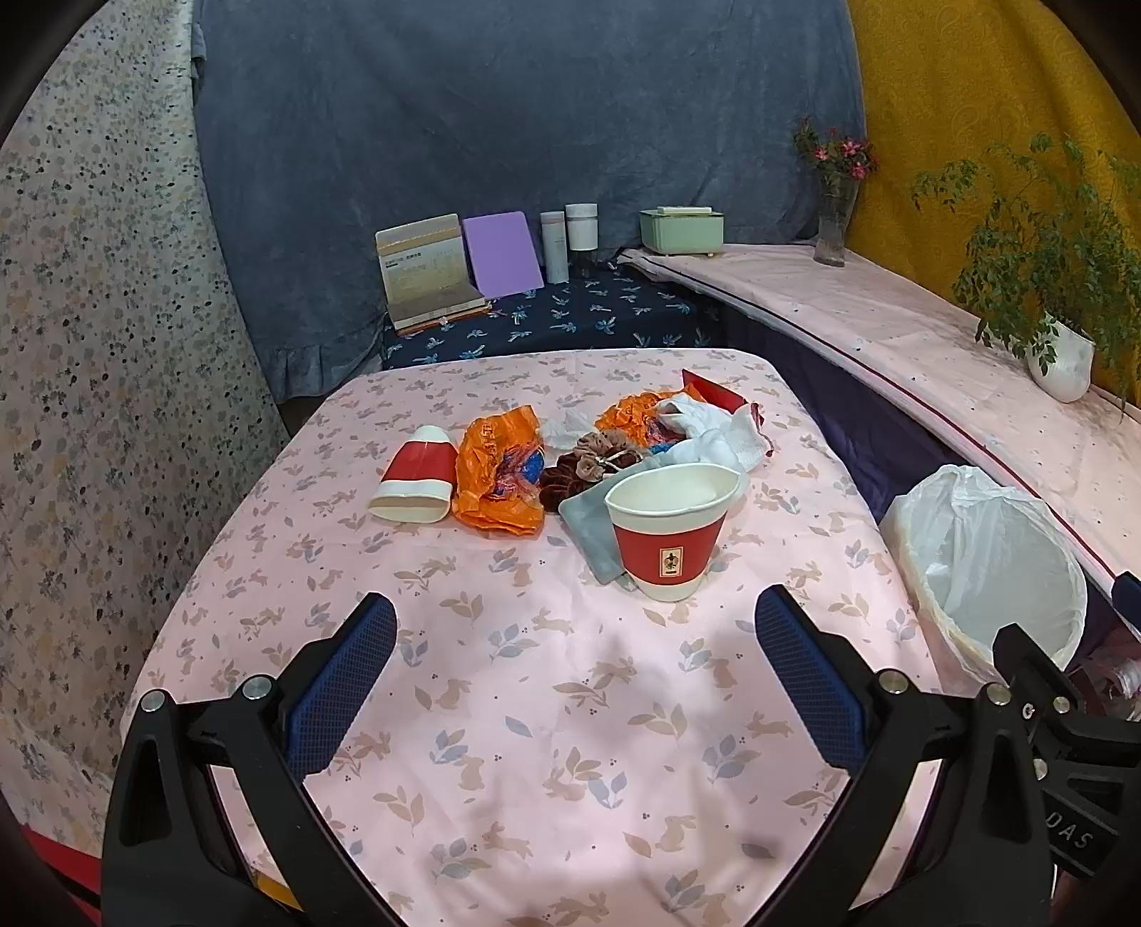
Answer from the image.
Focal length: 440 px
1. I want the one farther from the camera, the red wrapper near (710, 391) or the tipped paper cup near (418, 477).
The red wrapper.
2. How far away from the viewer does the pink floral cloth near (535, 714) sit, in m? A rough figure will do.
Around 0.24 m.
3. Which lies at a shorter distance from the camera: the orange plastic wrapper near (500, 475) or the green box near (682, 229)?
The orange plastic wrapper.
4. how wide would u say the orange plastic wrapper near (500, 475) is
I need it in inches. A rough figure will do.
Around 3 in.
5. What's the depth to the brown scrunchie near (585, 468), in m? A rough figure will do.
Around 0.37 m.
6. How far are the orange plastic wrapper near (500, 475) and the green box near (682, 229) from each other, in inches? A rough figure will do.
Around 33 in.
